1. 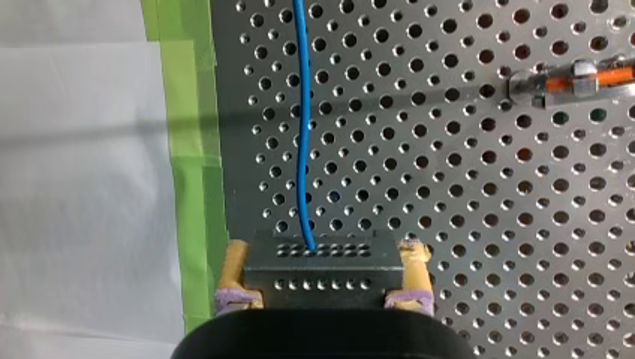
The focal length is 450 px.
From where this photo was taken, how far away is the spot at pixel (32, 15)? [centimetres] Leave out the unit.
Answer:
34.0
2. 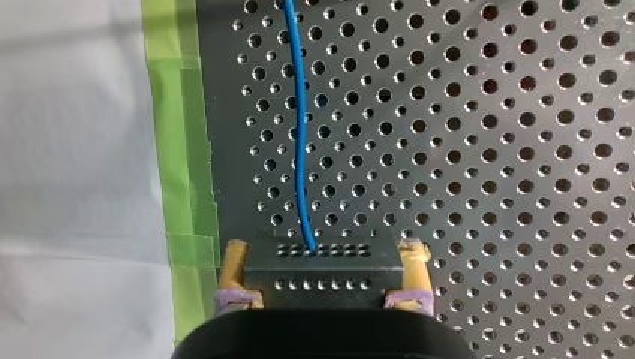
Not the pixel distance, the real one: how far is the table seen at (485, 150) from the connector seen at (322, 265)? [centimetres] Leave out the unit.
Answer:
19.5
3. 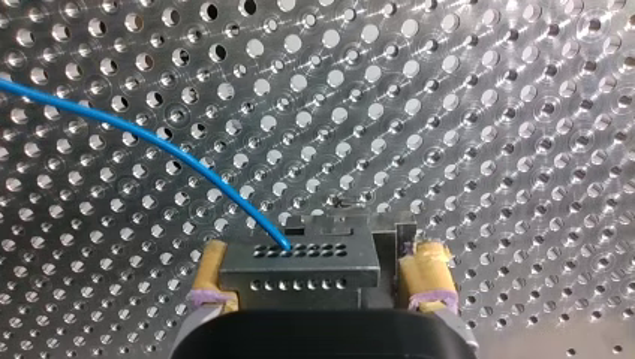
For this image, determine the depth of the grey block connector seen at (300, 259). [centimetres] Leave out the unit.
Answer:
13.1
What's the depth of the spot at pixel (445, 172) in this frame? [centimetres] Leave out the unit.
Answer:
25.9
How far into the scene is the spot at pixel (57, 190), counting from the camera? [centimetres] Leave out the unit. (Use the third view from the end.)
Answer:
37.2
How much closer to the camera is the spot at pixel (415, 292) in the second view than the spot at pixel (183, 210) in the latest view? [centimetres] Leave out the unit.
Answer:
16.6
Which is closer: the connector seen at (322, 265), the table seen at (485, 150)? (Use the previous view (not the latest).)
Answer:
connector
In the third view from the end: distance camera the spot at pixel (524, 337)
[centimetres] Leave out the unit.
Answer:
30.2
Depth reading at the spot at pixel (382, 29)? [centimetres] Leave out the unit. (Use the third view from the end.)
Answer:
28.0
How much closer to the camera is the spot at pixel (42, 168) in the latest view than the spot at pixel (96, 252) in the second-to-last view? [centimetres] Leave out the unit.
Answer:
10.5
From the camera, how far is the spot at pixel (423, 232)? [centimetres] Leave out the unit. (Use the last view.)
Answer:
27.5
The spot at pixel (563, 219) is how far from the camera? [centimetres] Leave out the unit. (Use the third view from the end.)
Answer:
27.9
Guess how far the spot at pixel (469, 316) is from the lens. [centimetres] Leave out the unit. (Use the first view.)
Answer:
30.2
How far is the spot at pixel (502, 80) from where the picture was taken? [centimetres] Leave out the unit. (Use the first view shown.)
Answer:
26.9
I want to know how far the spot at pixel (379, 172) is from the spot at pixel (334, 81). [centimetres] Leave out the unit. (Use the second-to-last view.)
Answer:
6.5
